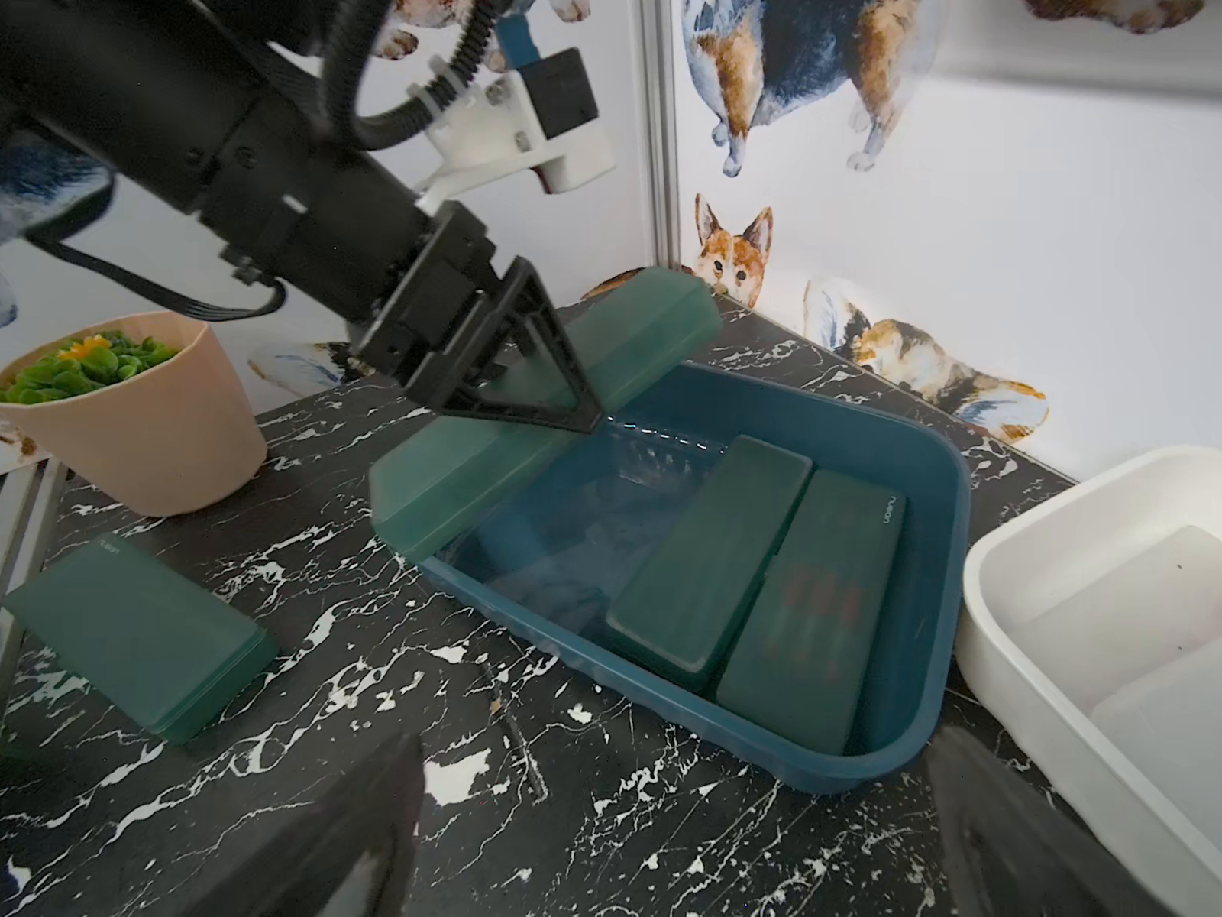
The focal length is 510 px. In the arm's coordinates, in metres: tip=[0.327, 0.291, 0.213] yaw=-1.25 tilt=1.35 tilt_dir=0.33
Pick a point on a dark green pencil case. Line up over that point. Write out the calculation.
Dark green pencil case: pixel (520, 446)
Spot straight below the gripper: below the image
Error right in the image ≈ -0.077 m
Error up in the image ≈ 0.146 m
Image right, in the arm's axes = (cos(yaw), sin(yaw)) = (cos(-1.25), sin(-1.25)) = (0.315, -0.949)
Image up, in the arm's axes = (-sin(yaw), cos(yaw)) = (0.949, 0.315)
Move = error right × image right + error up × image up = -0.077 × (0.315, -0.949) + 0.146 × (0.949, 0.315) = (0.114, 0.119) m
Target = tip + move = (0.327, 0.291) + (0.114, 0.119) = (0.441, 0.410) m
Length of the move = √(0.114² + 0.119²) = 0.165 m
Lined up to begin with (within 0.02 m)? 0.165 ≥ 0.02, so no
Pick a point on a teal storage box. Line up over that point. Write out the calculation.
Teal storage box: pixel (877, 761)
Spot straight below the gripper: below the image
Error right in the image ≈ 0.075 m
Error up in the image ≈ 0.049 m
Image right, in the arm's axes = (cos(yaw), sin(yaw)) = (cos(-1.25), sin(-1.25)) = (0.315, -0.949)
Image up, in the arm's axes = (-sin(yaw), cos(yaw)) = (0.949, 0.315)
Move = error right × image right + error up × image up = 0.075 × (0.315, -0.949) + 0.049 × (0.949, 0.315) = (0.070, -0.056) m
Target = tip + move = (0.327, 0.291) + (0.070, -0.056) = (0.397, 0.235) m
Length of the move = √(0.070² + (-0.056)²) = 0.090 m
Lined up to begin with (within 0.02 m)? 0.090 ≥ 0.02, so no
